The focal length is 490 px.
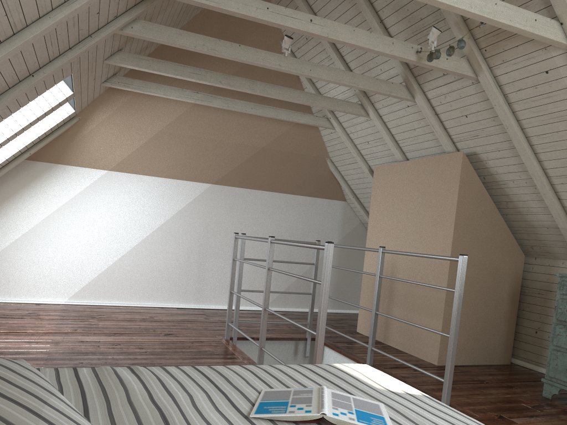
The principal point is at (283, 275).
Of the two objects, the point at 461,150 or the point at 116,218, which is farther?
the point at 116,218

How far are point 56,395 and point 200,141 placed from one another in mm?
4058

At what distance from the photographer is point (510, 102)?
290cm

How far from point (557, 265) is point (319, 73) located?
87.4 inches

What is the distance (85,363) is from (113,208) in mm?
2265

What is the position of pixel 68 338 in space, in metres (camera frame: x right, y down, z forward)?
(-1.47, 0.43, 3.32)

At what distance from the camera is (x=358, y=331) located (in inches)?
180

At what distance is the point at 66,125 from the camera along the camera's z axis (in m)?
4.19

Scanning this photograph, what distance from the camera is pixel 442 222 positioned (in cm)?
357

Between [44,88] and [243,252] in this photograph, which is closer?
[44,88]

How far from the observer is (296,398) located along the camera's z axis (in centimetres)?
107

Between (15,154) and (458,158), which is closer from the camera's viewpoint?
(458,158)

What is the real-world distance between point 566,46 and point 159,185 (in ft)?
11.8

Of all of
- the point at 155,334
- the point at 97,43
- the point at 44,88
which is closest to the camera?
the point at 97,43

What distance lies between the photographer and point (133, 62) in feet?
10.8

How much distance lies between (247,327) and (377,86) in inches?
87.3

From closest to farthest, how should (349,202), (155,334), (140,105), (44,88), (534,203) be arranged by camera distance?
(44,88) < (534,203) < (155,334) < (140,105) < (349,202)

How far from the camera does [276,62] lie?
120 inches

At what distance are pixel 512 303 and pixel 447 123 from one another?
4.78 ft

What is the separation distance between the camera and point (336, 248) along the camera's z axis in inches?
222

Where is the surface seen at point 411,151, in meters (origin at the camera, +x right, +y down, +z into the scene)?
(1.05, -1.02, 3.99)

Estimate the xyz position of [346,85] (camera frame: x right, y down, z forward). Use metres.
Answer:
(0.42, -1.28, 3.27)

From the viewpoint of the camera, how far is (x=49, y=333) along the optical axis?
3.43 metres
